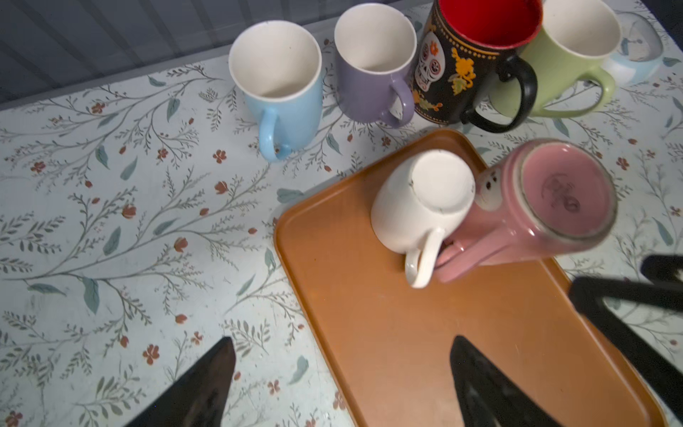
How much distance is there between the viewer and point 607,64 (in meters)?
0.325

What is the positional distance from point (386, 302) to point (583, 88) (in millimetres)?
411

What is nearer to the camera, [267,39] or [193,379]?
[193,379]

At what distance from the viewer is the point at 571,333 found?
0.854 feet

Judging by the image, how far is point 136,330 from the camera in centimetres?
24.9

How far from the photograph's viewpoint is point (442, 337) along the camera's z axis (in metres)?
0.255

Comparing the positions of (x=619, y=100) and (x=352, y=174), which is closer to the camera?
(x=352, y=174)

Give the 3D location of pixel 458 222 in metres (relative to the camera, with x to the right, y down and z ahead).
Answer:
(0.094, 0.006, 0.193)

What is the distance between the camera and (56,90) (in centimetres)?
33.3

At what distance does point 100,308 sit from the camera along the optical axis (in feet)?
0.829

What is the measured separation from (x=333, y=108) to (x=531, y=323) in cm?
33.5

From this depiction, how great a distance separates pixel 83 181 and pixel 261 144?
0.822 feet

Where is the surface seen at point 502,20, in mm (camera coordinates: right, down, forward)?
(178, -201, 266)

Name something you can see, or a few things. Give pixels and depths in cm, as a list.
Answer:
- white mug [421, 203]: 18.4 cm
- blue mug [285, 84]: 27.4 cm

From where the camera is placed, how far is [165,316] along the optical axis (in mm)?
253

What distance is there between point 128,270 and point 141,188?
3.57 inches

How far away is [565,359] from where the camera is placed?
25.4 cm

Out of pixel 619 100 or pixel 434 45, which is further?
pixel 619 100
